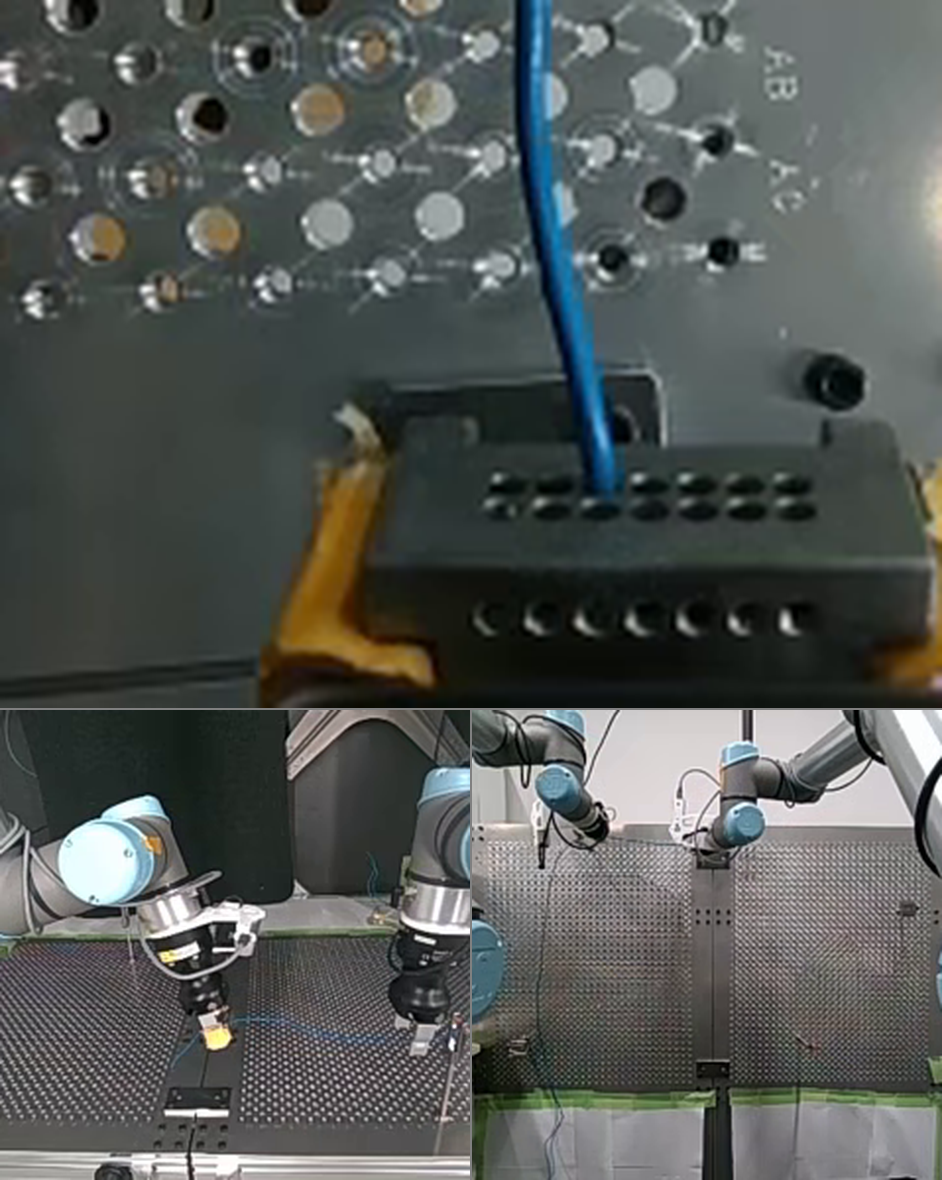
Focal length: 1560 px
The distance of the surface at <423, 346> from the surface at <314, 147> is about four centimetres.
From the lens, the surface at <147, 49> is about twenty-eight centimetres away.
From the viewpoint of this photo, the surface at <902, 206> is twenty-eight centimetres away.
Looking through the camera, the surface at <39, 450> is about twenty-nine centimetres away.
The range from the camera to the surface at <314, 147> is twenty-eight centimetres.
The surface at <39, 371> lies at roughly twenty-nine centimetres from the camera.
